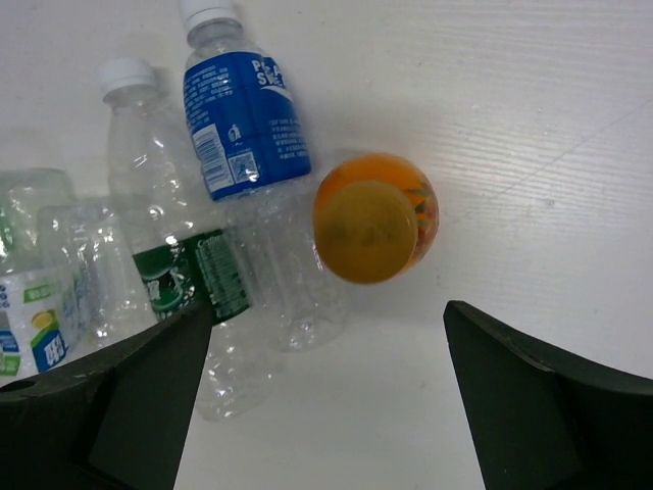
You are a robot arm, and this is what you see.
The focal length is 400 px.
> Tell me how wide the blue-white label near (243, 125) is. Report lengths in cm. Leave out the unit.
5.8
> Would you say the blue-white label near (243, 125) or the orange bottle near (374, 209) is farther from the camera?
blue-white label
